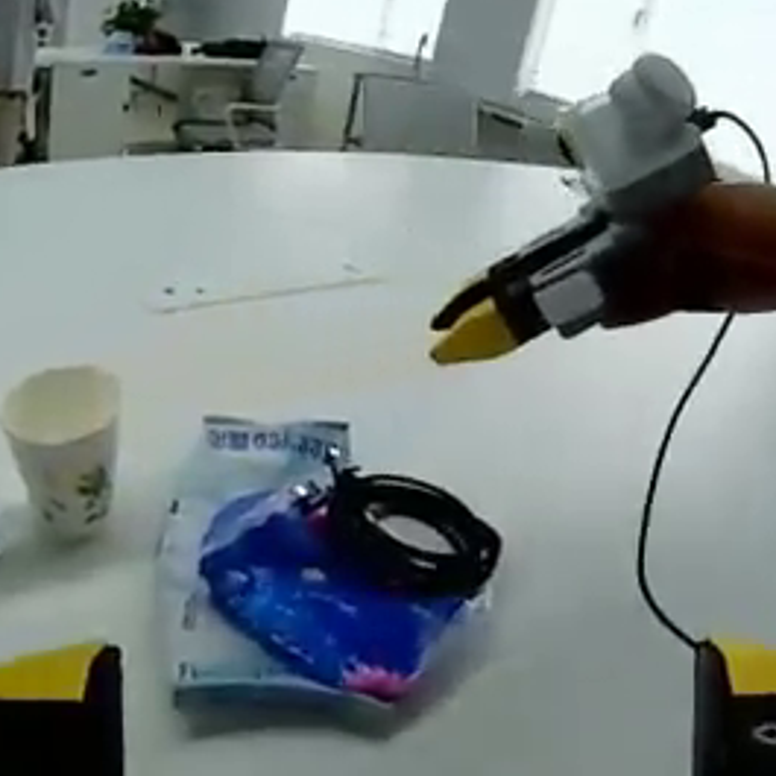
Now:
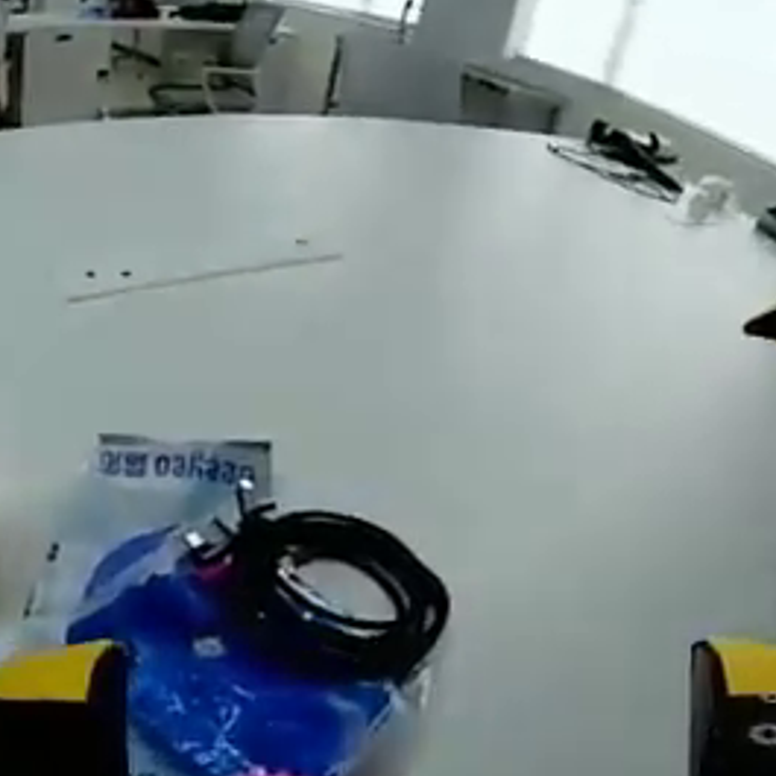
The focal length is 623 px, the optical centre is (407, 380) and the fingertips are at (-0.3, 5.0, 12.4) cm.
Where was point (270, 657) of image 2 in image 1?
[363, 580]
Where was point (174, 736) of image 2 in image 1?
[288, 641]
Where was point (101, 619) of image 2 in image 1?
[224, 555]
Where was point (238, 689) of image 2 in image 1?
[340, 604]
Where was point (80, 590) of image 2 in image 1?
[200, 535]
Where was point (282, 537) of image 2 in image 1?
[365, 493]
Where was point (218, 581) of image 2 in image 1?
[318, 524]
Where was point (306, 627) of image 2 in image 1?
[393, 556]
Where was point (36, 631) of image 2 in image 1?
[166, 568]
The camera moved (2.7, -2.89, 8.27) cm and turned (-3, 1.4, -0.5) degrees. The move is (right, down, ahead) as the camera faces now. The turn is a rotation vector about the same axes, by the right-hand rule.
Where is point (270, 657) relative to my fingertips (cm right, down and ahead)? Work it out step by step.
Match in image 1: (363, 580)
Lens distortion: too large to triangulate
Estimated depth ≈ 24.1 cm
Right of the camera ≈ -5.8 cm
Down from the camera ≈ 11.7 cm
Offset = (right, down, depth) - fingertips = (-5.8, 11.7, 24.1) - (-0.3, 5.0, 12.4) = (-5.5, 6.7, 11.7) cm
Between the fingers? no
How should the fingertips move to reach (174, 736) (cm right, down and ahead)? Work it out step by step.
Match in image 1: (288, 641)
Lens distortion: too large to triangulate
Estimated depth ≈ 20.5 cm
Right of the camera ≈ -9.2 cm
Down from the camera ≈ 14.1 cm
Offset = (right, down, depth) - fingertips = (-9.2, 14.1, 20.5) - (-0.3, 5.0, 12.4) = (-8.9, 9.1, 8.1) cm
Between the fingers? no
